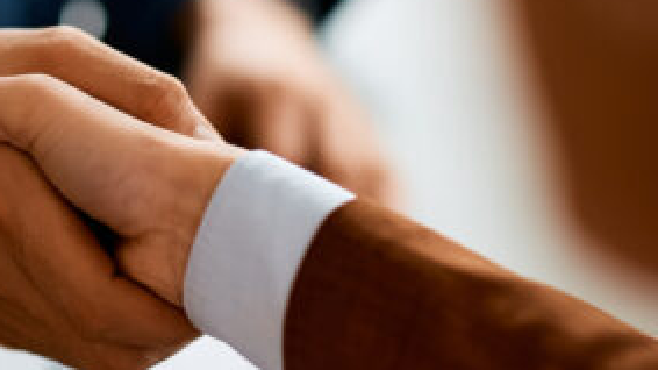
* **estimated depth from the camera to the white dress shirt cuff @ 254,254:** 0.562 m
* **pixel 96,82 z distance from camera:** 0.631 m
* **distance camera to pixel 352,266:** 0.534 m
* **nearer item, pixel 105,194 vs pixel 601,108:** pixel 601,108
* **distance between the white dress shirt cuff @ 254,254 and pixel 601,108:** 0.152 m
